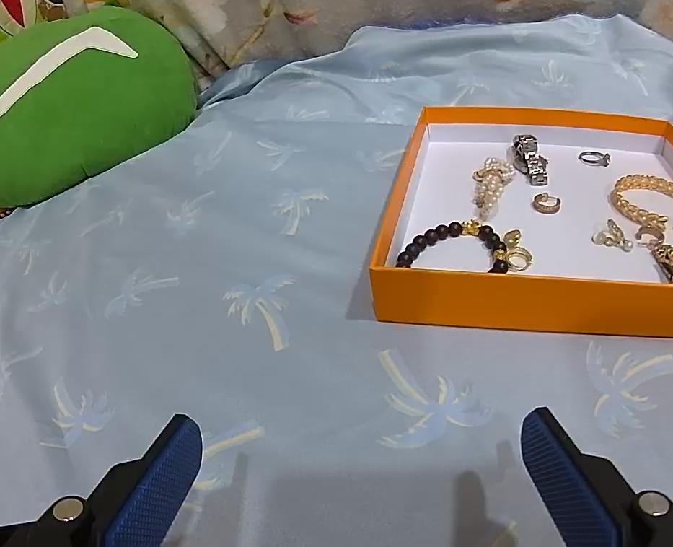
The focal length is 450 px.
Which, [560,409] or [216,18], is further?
[216,18]

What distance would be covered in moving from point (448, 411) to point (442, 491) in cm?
3.3

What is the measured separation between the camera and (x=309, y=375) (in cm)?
18.3

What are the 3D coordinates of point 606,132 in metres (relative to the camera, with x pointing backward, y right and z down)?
(-0.288, 0.209, -0.113)

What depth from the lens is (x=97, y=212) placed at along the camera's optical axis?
36.0cm

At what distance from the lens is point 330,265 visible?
240mm

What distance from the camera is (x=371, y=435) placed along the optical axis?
0.510 ft

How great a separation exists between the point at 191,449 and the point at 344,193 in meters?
0.227

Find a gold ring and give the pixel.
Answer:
(546, 205)

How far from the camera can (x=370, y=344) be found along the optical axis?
0.627 ft

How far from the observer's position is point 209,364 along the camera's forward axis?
7.74 inches

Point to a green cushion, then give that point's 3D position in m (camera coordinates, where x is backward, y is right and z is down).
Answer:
[66,107], at (-0.420, -0.314, -0.193)

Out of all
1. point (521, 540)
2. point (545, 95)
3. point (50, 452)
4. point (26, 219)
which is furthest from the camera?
point (26, 219)

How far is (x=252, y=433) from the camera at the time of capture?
0.164 m

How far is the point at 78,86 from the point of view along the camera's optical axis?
1.402 ft

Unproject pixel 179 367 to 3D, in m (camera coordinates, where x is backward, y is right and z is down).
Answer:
(-0.198, -0.075, 0.044)

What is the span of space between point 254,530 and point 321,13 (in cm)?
52.0

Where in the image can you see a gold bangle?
[650, 199]

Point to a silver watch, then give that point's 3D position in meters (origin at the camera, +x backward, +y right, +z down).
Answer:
(531,159), at (-0.280, 0.134, -0.080)

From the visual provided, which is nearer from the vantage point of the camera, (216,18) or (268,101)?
(268,101)

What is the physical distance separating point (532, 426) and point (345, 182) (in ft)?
0.778

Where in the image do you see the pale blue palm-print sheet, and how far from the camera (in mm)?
(286, 270), 243 mm

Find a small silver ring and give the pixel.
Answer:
[595, 156]
